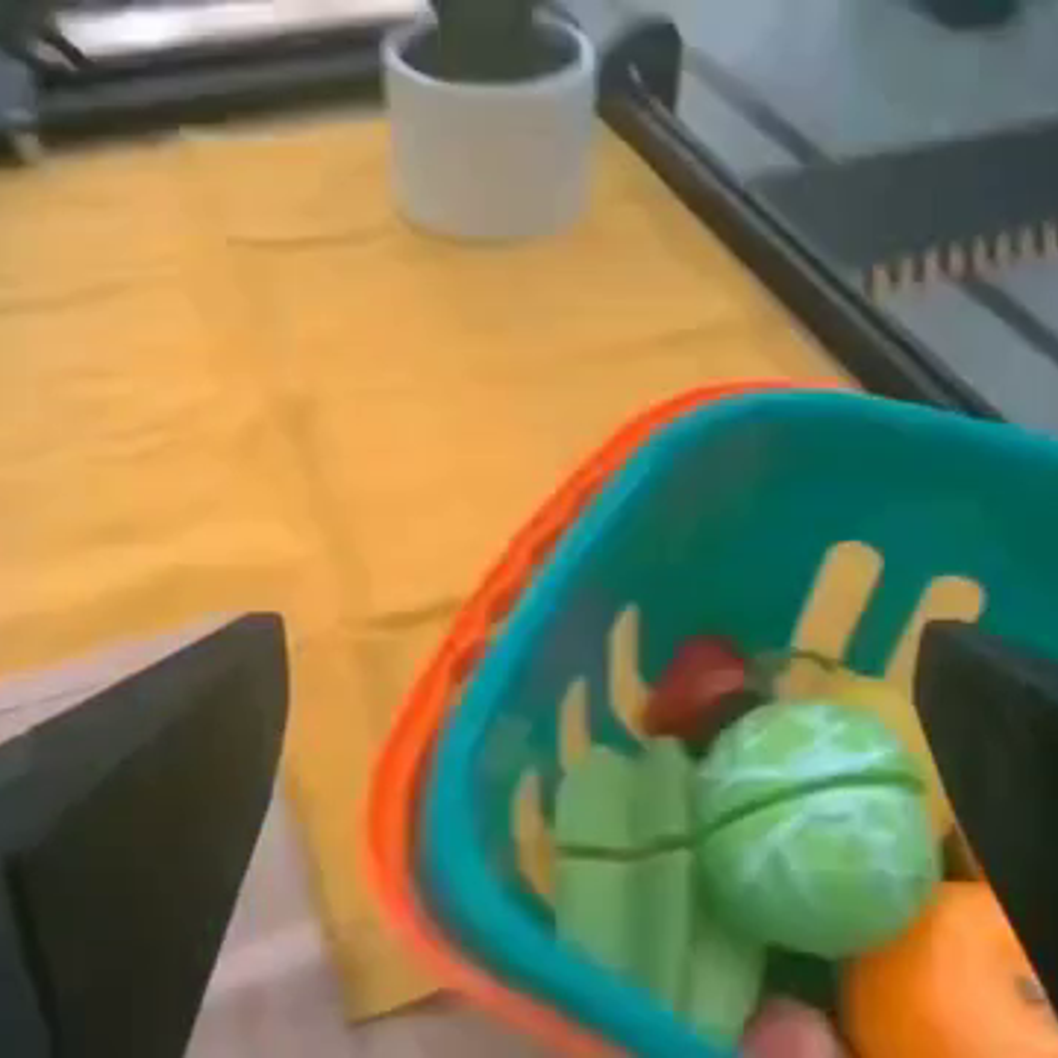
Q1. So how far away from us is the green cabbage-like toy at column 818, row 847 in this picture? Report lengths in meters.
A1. 0.188

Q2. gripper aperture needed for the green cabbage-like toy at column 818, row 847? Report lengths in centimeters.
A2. 4.7

